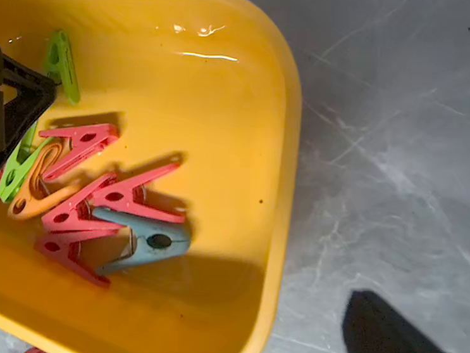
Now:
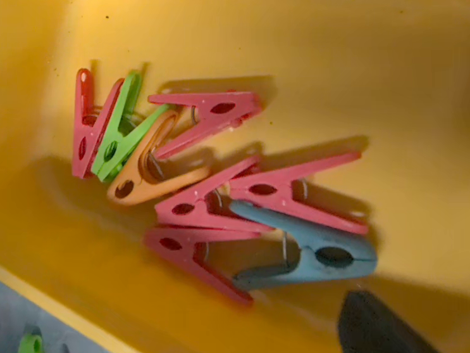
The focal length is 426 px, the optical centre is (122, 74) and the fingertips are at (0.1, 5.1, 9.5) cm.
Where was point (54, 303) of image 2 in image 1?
out of view
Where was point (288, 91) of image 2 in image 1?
[134, 122]
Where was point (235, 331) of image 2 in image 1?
[99, 307]
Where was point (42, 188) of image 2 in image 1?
out of view
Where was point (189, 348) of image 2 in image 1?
[68, 325]
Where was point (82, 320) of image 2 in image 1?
out of view
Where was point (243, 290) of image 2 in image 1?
[102, 275]
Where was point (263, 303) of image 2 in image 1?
[117, 284]
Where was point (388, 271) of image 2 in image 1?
[201, 249]
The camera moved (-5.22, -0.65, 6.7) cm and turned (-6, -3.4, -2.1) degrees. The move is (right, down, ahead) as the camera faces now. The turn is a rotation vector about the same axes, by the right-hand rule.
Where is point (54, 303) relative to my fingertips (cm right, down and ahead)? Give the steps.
Match in image 1: out of view, so can't triangulate
Depth by eye ≈ 16.7 cm
Right of the camera ≈ -2.7 cm
Down from the camera ≈ 8.4 cm
From the fingertips = (right, down, depth) − fingertips = (-2.7, 8.4, 16.7) − (0.1, 5.1, 9.5) = (-2.8, 3.3, 7.2) cm
Between the fingers? no
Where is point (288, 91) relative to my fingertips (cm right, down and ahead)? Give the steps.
Match in image 1: (134, 122)
Lens distortion: small
Corrected for the turn = (134, 122) rotated by (6, 3.4, 2.1) degrees = (158, 78)
Disparity in x = 158 − 288 = -130 px
Pixels from centre = 158 − 122 = 36 px
Depth = (focal length × move right − pixels from centre × move ahead) / disparity = (426 × (-5.22) − 36 × 6.7) / (-130) = (-2223.72 − 241.2) / (-130) = -2464.92 / (-130) = 19.0 cm
Right of the camera = (x − centre x) × depth / focal length = (288 − 122) × 19.0 / 426 = 7.4 cm
Down from the camera = (y − centre y) × depth / focal length = (91 − 74) × 19.0 / 426 = 0.8 cm
From the fingertips = (right, down, depth) − fingertips = (7.4, 0.8, 19.0) − (0.1, 5.1, 9.5) = (7.3, -4.3, 9.5) cm
Between the fingers? no
